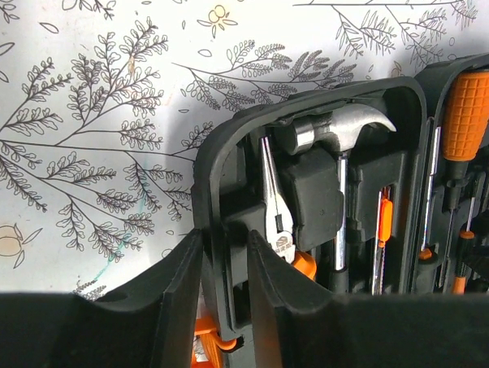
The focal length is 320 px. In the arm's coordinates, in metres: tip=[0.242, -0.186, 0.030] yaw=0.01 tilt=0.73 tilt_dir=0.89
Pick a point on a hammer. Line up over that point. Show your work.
Hammer: at (336, 129)
Spot straight below the gripper: (222, 236)
Gap right in the picture ≈ 0.061 m
Gap up in the picture ≈ 0.047 m
Picture right, in the arm's axes = (cos(yaw), sin(yaw)) = (cos(0.01), sin(0.01)) = (1.000, 0.010)
Picture up, in the arm's axes = (-sin(yaw), cos(yaw)) = (-0.010, 1.000)
Move = gap right × picture right + gap up × picture up = 0.061 × (1.000, 0.010) + 0.047 × (-0.010, 1.000) = (0.061, 0.048) m
Target = tip + move = (0.242, -0.186) + (0.061, 0.048) = (0.303, -0.138) m
Distance to move = √(0.061² + 0.048²) = 0.078 m
Lined up already (within 0.02 m)? 0.078 ≥ 0.02, so no
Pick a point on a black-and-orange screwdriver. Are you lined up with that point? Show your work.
Black-and-orange screwdriver: at (466, 118)
Spot straight below the gripper: (222, 236)
Gap right in the picture ≈ 0.184 m
Gap up in the picture ≈ 0.049 m
Picture right, in the arm's axes = (cos(yaw), sin(yaw)) = (cos(0.01), sin(0.01)) = (1.000, 0.010)
Picture up, in the arm's axes = (-sin(yaw), cos(yaw)) = (-0.010, 1.000)
Move = gap right × picture right + gap up × picture up = 0.184 × (1.000, 0.010) + 0.049 × (-0.010, 1.000) = (0.184, 0.051) m
Target = tip + move = (0.242, -0.186) + (0.184, 0.051) = (0.426, -0.135) m
Distance to move = √(0.184² + 0.051²) = 0.191 m
Lined up (within 0.02 m)? 0.191 ≥ 0.02, so no
